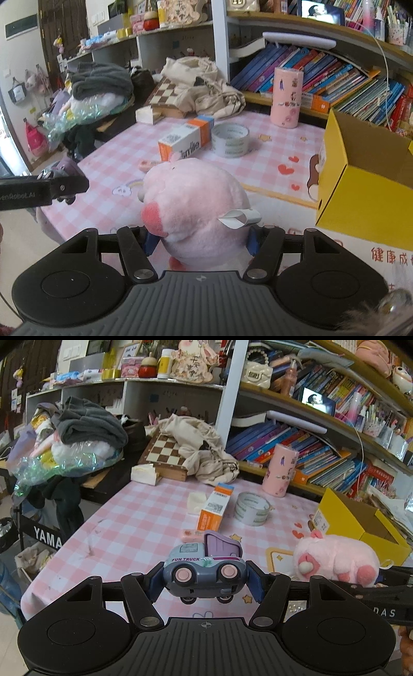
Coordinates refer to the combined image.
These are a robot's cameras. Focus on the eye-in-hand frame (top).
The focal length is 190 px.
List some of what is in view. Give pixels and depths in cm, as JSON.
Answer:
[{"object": "pink plush pig", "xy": [193, 209], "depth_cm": 10.0}, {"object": "tall pink tumbler", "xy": [286, 97], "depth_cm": 44.2}]

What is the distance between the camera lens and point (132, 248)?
7.3 cm

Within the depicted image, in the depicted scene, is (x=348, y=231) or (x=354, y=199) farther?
(x=348, y=231)

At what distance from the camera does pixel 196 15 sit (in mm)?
472

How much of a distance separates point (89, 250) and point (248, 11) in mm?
641

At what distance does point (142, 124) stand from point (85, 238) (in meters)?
0.542

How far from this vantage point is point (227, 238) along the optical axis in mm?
102

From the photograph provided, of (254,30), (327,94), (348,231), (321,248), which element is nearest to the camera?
(321,248)

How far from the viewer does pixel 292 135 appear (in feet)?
1.518

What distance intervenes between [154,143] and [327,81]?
57.1 centimetres

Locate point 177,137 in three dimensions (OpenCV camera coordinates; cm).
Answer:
(-4.3, -6.9, 37.6)

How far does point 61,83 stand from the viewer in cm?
160.6

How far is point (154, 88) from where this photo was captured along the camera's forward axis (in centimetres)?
63.2

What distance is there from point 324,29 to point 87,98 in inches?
30.87

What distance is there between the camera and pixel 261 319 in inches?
1.42

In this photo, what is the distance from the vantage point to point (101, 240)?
3.15 inches

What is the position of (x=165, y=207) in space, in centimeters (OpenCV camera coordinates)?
(-1.7, 1.8, 9.7)

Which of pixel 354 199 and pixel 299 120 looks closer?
pixel 354 199
